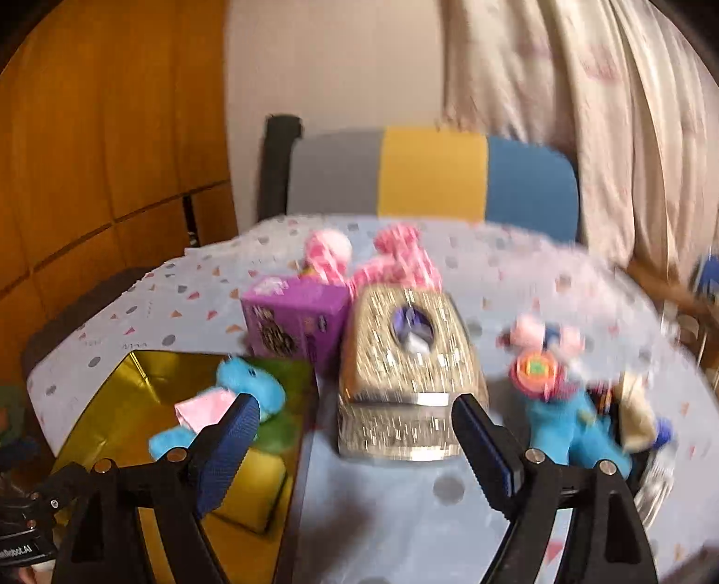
### depth check: the point at (461,427) beyond the silver tissue box located at (407,358)? Yes or no?
no

### depth check: the point at (519,121) beyond the blue plush located at (565,419)? Yes or no?
yes

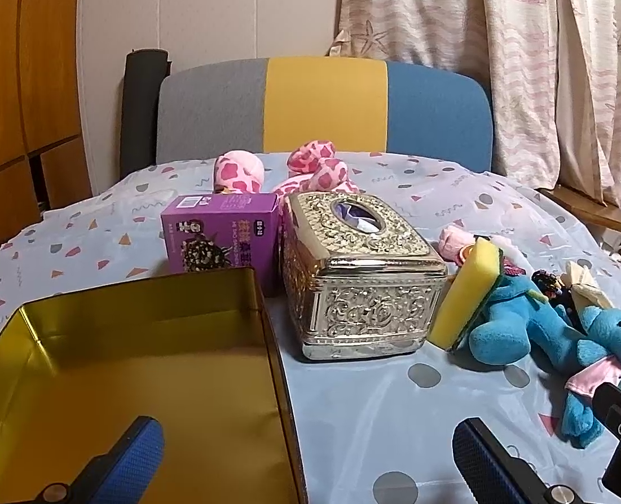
### depth check: the gold tin located at (189,402) beyond the point at (203,250)? Yes or no?
no

### depth check: the point at (136,62) beyond the point at (75,451)? Yes or no?
yes

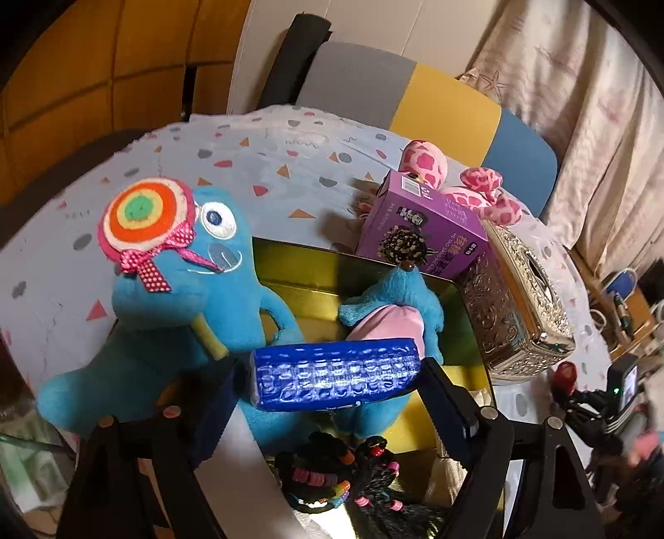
### depth check: the gold tray located at (356,265) beyond the pink spotted plush located at (483,179)? Yes or no?
no

### depth check: the striped chair located at (415,99) beyond the point at (392,187)? Yes or no?
yes

